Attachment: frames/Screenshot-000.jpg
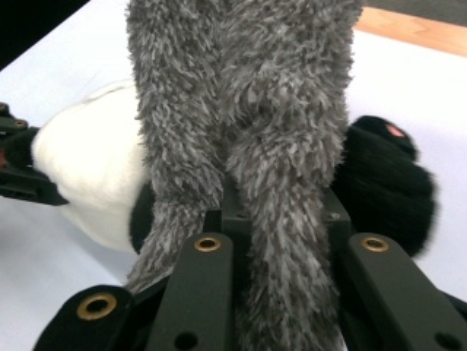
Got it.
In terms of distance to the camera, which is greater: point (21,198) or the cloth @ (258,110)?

Point (21,198) is more distant.

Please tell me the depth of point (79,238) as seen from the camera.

Somewhere near 28.3 cm.

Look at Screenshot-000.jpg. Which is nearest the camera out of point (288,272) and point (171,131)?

Point (288,272) is in front.

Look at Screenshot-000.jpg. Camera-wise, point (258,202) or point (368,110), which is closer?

Point (258,202) is in front.

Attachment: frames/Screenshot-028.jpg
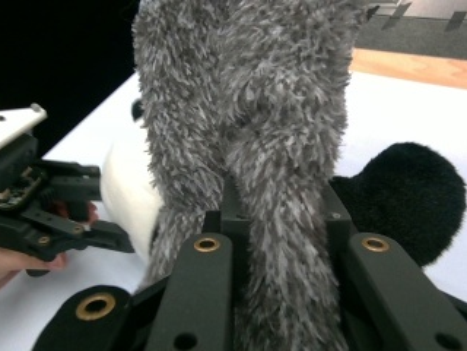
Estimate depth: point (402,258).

Its depth is about 6.7 cm.

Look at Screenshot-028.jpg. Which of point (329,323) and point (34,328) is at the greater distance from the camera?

Point (34,328), it's more distant.

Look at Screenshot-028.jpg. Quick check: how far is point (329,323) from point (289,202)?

That's roughly 2.9 cm.

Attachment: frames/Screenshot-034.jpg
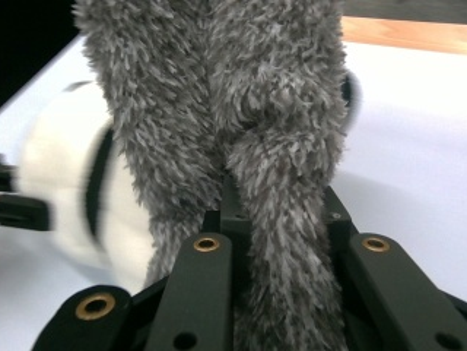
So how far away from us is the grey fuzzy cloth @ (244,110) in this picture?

About 8.8 cm.

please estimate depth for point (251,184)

I'd estimate 8.4 cm.

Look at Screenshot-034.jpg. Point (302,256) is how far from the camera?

Approximately 7.4 cm.

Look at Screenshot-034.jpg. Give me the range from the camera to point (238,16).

Approximately 8.7 cm.

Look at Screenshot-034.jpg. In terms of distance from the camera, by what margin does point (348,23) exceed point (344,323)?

That's about 30.0 cm.

